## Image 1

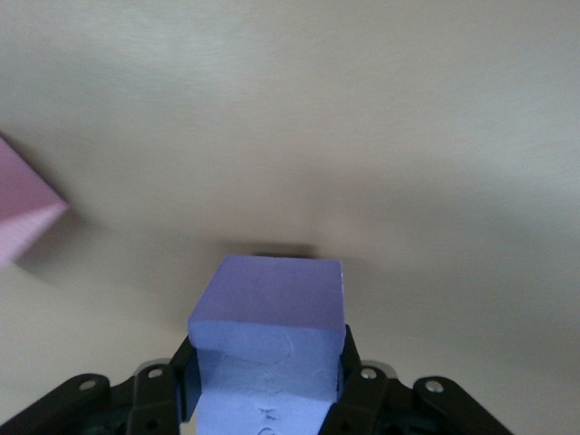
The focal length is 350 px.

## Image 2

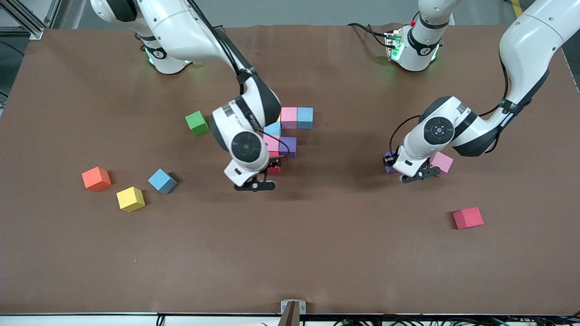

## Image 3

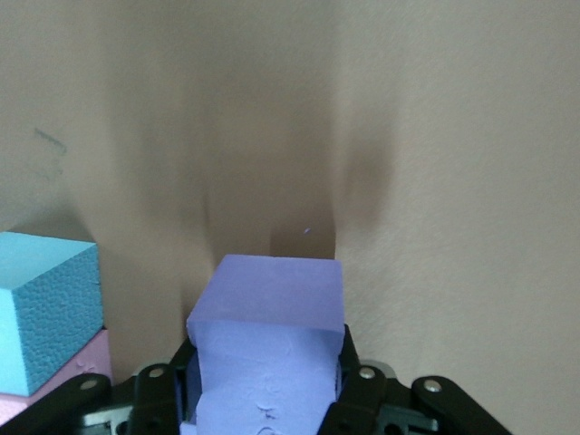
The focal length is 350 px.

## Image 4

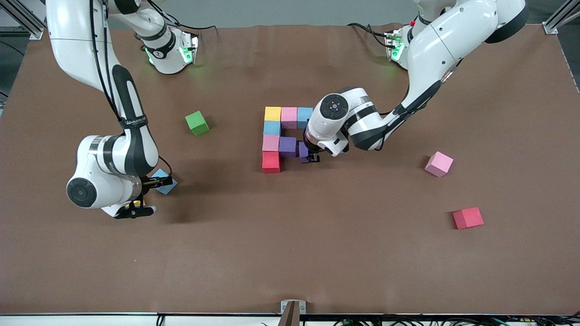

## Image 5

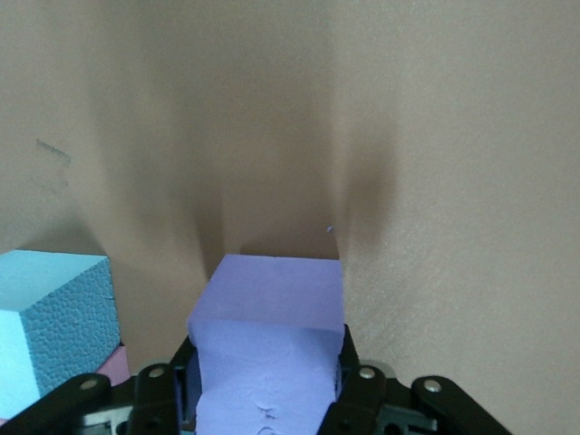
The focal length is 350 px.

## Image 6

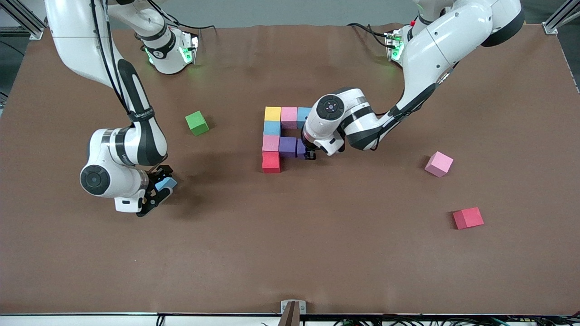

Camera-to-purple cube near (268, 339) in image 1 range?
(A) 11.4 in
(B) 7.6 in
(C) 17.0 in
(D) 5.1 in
(D)
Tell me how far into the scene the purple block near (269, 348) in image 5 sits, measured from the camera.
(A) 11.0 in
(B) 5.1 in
(B)
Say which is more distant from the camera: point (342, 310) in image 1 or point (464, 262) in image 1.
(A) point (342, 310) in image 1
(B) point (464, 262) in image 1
(B)
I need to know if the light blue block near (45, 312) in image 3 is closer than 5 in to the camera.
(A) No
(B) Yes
(A)
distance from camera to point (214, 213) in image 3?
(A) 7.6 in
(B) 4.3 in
(A)
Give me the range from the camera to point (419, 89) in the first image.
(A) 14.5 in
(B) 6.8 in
(B)
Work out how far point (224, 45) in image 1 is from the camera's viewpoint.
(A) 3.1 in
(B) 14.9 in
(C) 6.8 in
(C)
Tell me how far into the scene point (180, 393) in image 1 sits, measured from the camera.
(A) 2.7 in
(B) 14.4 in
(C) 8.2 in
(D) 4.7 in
(D)
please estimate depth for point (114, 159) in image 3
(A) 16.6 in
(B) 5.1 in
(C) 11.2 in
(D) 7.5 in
(D)
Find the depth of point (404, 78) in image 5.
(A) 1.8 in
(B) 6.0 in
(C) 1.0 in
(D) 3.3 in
(B)
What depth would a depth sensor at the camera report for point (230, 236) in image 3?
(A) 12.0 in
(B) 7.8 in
(B)
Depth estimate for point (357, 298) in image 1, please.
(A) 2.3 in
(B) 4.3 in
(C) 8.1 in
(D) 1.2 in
(C)
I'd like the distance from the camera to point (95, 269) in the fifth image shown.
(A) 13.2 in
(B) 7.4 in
(B)
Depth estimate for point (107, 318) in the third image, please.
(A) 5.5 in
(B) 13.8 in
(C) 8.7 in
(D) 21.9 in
(C)
